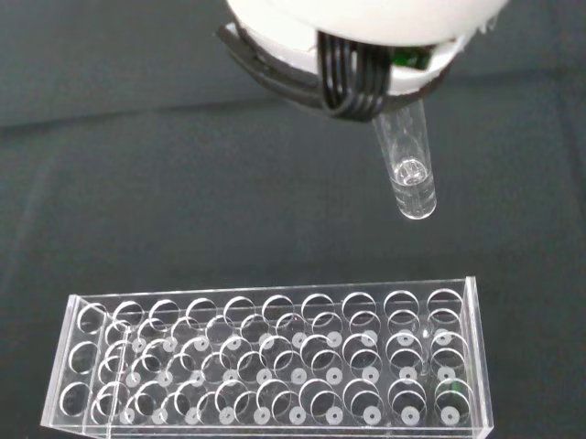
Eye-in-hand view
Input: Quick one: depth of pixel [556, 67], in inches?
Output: 17.5
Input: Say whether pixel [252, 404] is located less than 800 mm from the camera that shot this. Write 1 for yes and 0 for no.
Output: 1
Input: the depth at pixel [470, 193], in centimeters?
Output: 41.1
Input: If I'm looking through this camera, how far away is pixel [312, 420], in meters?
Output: 0.360
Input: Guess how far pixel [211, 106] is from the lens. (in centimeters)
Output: 50.4
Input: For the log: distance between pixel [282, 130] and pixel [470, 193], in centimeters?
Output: 16.3
